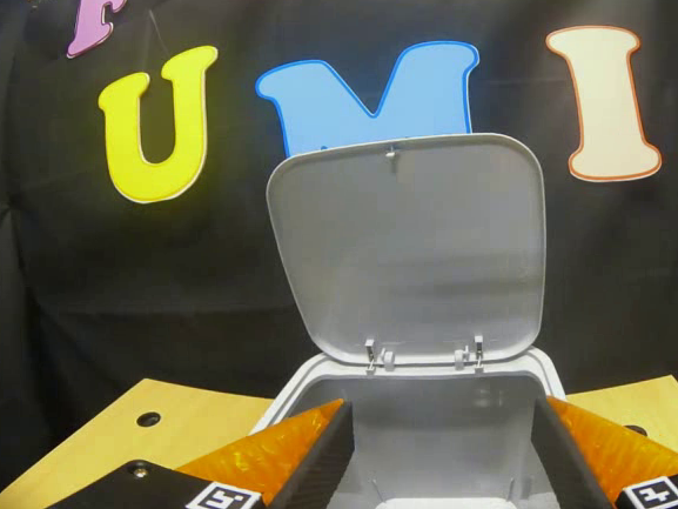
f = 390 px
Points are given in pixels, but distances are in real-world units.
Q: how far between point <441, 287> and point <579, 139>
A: 39.1 cm.
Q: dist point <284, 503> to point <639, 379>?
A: 74.2 cm.
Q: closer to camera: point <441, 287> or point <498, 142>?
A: Point <498, 142>.
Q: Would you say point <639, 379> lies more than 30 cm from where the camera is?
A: Yes.
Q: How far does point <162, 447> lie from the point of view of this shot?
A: 53.5 cm.
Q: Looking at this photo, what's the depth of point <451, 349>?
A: 28.0 cm.
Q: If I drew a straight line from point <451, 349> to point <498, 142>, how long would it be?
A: 18.2 cm.
